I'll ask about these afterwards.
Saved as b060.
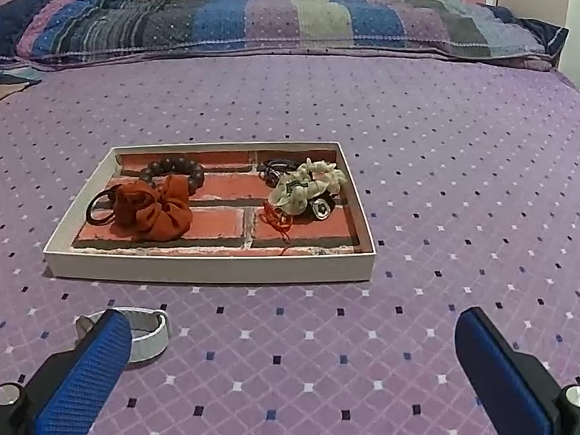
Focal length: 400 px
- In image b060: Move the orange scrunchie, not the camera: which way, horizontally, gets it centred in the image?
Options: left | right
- right
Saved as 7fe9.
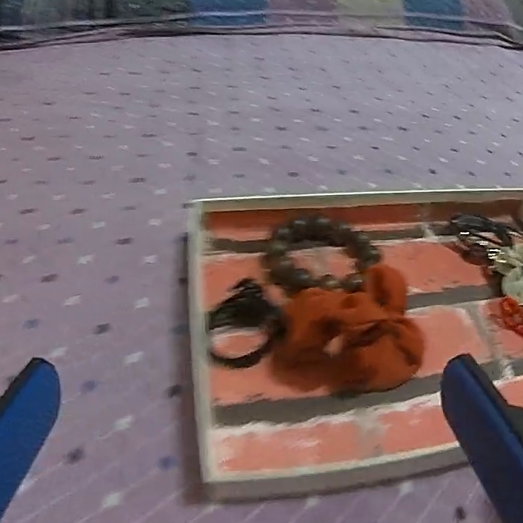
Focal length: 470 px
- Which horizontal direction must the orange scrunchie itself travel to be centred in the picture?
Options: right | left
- left
